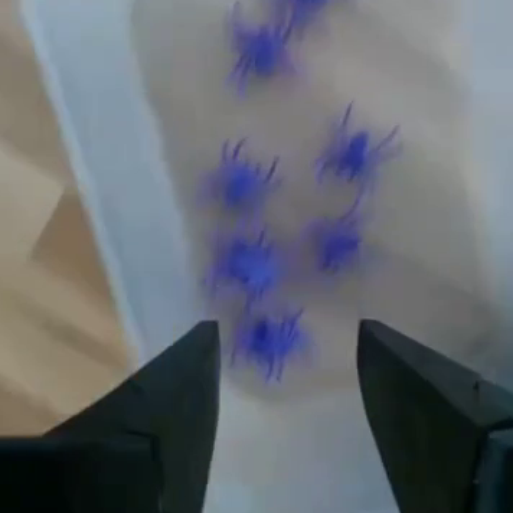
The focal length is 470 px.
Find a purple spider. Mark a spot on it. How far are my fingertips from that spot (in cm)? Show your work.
Where the fingertips would meet: at (298, 338), depth ≈ 10.9 cm
Purple spider: at (239, 185), depth ≈ 17.9 cm
Ahead = object depth − fingertip depth = 17.9 − 10.9 = 7.0 cm
Right of the fingertips ≈ -1.6 cm
Down from the fingertips ≈ -4.7 cm
Total distance = √(ahead² + right² + down²) = √(7.0² + (-1.6)² + (-4.7)²) = 8.6 cm
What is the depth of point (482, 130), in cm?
17.1
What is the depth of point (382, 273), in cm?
18.3
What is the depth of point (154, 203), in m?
0.182
